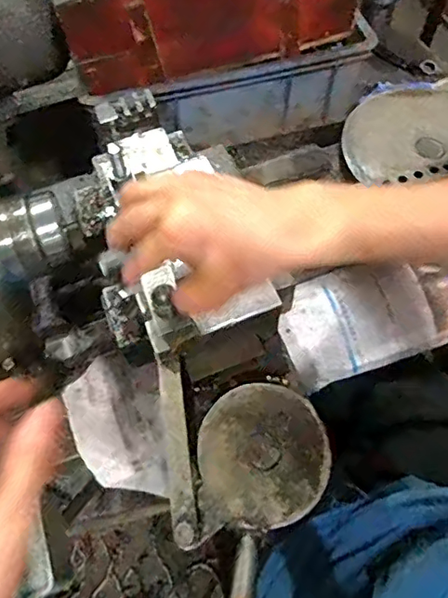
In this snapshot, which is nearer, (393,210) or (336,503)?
(393,210)

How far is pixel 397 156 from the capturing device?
59.7cm

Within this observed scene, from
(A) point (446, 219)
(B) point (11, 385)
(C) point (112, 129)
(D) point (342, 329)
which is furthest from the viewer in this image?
(D) point (342, 329)

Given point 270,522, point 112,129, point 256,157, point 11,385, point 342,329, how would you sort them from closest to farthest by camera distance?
1. point 11,385
2. point 270,522
3. point 112,129
4. point 342,329
5. point 256,157

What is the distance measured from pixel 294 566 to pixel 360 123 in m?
0.473

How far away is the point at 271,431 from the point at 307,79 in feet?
1.608

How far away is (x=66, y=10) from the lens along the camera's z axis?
0.570 m

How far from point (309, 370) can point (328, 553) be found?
0.570 ft

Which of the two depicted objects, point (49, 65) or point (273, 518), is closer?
point (273, 518)

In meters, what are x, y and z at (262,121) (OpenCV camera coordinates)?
(0.057, -0.261, 0.758)

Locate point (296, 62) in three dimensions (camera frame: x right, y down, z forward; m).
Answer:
(0.098, -0.314, 0.677)

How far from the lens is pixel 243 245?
0.313m

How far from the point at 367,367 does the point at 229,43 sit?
429 millimetres

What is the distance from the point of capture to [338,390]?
0.672m

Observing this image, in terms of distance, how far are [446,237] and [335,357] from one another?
0.324 metres

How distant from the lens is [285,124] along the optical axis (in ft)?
2.545

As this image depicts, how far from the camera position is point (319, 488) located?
433 millimetres

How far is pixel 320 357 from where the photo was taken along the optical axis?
635 mm

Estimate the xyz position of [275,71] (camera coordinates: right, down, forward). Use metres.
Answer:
(0.070, -0.305, 0.683)

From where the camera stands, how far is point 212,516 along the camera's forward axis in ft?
1.382

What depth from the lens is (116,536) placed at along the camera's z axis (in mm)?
1235

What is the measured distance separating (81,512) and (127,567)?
0.481ft

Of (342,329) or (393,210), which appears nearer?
(393,210)
